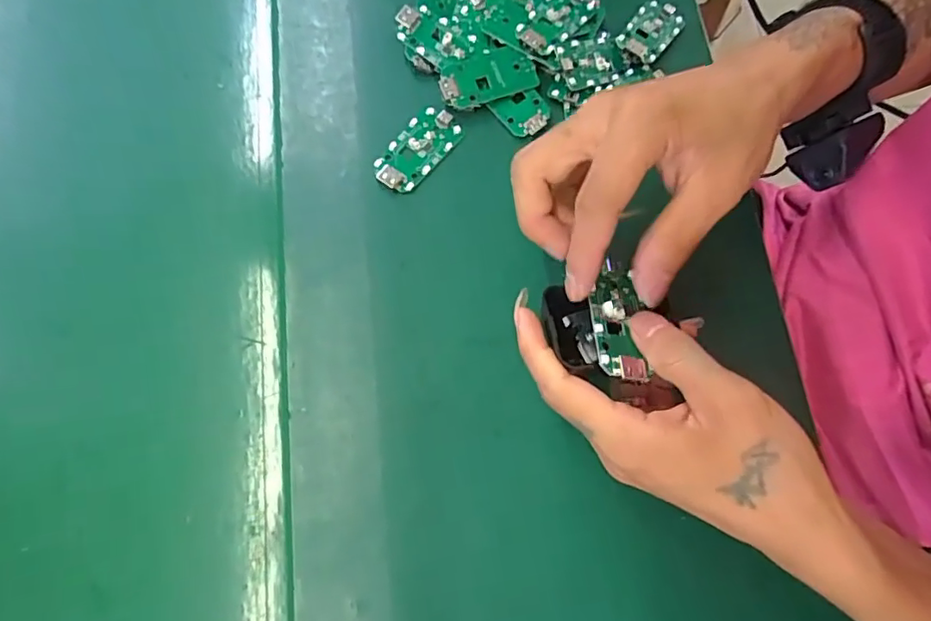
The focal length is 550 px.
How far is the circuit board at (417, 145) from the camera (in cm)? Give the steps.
Edge pixels: (451, 113), (383, 187)
Actual size ≈ 6.3 cm
Size in pixels = √((451 - 383)² + (187 - 113)²) = 100 px
Depth = focal length × actual size / size in pixels = 550 × 6.3 / 100 = 34.6 cm
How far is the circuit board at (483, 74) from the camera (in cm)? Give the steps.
Edge pixels: (440, 91), (533, 61)
Actual size ≈ 6.3 cm
Size in pixels = √((533 - 440)² + (91 - 61)²) = 98 px
Depth = focal length × actual size / size in pixels = 550 × 6.3 / 98 = 35.4 cm
